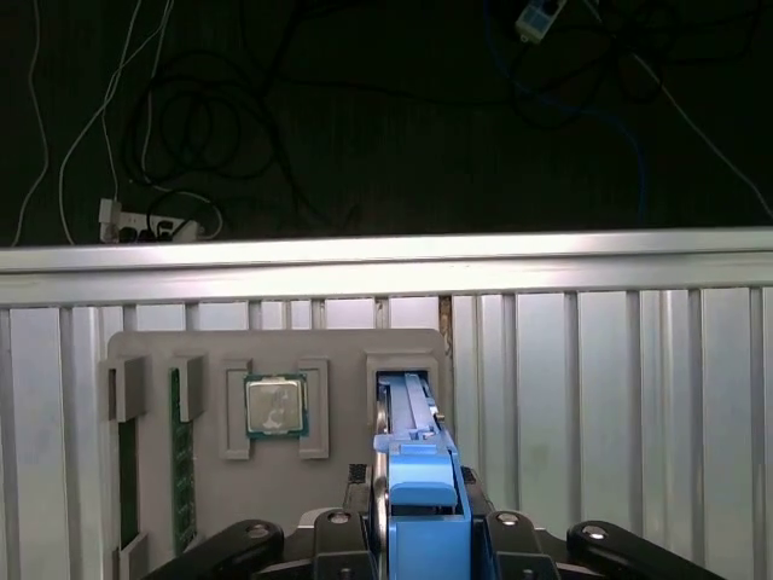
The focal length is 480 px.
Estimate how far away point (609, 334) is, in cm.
30.3
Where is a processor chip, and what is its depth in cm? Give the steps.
Location: (274, 398)
Opposite edges: (275, 376), (275, 435)
Apparent span = 435 - 376 = 59 px
Actual span: about 3.5 cm
Depth = focal length * actual span / apparent span = 480 * 3.5 / 59 = 28.5 cm
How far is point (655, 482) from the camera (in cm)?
30.4
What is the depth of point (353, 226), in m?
1.125
